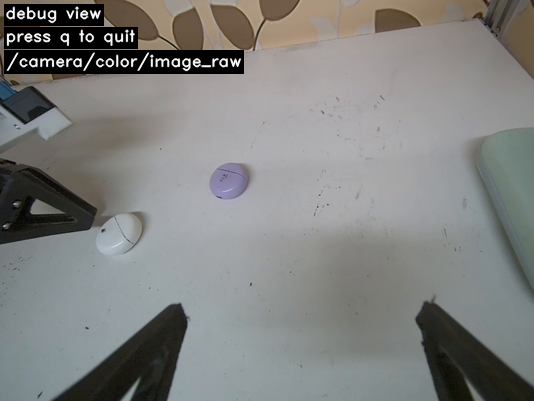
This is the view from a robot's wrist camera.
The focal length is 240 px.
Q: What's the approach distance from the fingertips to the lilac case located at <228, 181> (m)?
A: 0.212
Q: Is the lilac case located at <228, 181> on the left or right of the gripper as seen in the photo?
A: left
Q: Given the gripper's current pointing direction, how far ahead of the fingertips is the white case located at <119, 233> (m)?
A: 0.168
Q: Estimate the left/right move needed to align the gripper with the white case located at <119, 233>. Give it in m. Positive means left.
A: +0.215
